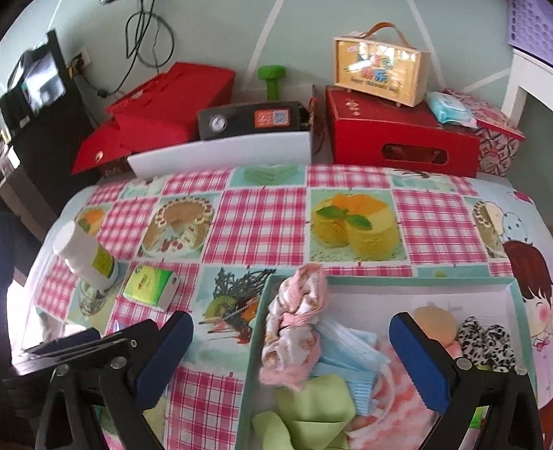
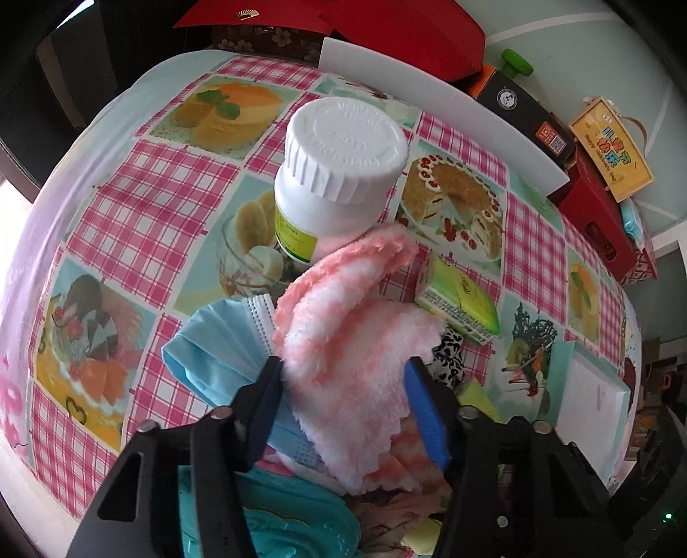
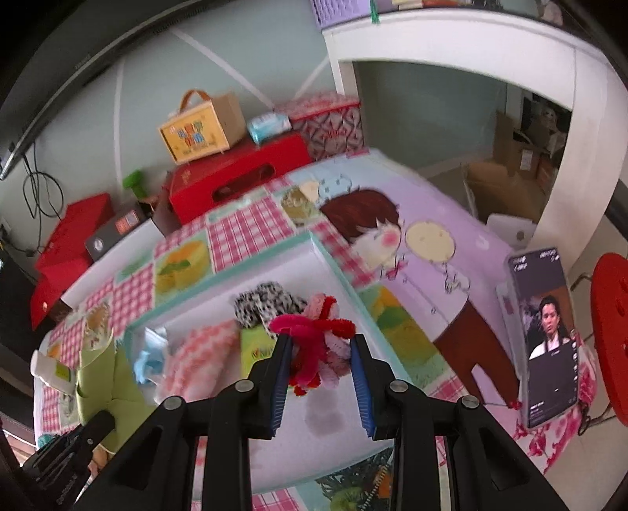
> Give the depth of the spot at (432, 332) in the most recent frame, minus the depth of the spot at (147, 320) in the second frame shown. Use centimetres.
5.4
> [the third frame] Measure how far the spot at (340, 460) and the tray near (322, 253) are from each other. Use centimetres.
20.8
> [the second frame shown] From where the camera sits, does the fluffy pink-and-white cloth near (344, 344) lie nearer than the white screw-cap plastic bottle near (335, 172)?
No.
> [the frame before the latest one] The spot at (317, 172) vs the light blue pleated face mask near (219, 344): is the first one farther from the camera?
No.
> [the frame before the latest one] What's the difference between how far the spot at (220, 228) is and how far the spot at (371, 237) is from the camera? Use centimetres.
4.2
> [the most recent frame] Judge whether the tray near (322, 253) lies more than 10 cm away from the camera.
Yes.
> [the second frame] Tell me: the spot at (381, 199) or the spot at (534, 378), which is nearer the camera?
spot at (381, 199)
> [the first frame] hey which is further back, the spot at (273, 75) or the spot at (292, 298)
spot at (273, 75)
